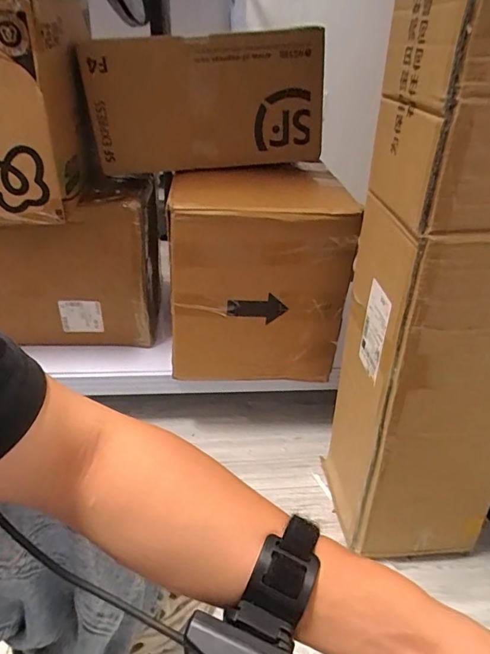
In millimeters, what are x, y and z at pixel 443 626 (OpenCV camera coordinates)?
(107, 161, 245)

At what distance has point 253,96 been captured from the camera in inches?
30.13

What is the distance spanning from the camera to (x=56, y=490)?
0.28 meters

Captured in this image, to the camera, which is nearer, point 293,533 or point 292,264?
point 293,533

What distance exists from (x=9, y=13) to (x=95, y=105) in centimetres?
18.9

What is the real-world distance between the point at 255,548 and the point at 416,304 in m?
0.34

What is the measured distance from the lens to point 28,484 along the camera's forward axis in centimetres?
26.8

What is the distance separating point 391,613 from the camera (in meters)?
0.25

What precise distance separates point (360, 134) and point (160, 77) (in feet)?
1.49

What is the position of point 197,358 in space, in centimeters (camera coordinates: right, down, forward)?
(-8.7, 5.9, 84.1)

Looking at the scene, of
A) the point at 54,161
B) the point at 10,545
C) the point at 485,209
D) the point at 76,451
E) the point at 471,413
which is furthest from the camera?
the point at 54,161

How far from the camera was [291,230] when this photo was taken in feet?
2.31

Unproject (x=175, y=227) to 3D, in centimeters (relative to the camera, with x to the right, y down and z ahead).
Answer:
(-10.9, -15.5, 71.0)

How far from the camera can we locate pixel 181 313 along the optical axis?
788 millimetres

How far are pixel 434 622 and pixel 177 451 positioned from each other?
0.570ft

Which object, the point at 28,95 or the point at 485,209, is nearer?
the point at 485,209

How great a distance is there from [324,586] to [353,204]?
592mm

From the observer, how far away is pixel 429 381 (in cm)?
56.0

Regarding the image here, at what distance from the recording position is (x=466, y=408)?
581 mm

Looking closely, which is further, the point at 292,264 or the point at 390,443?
the point at 292,264

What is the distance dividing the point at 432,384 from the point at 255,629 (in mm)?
394

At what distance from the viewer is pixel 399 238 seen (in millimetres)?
602

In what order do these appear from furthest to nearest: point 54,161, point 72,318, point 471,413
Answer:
1. point 72,318
2. point 54,161
3. point 471,413
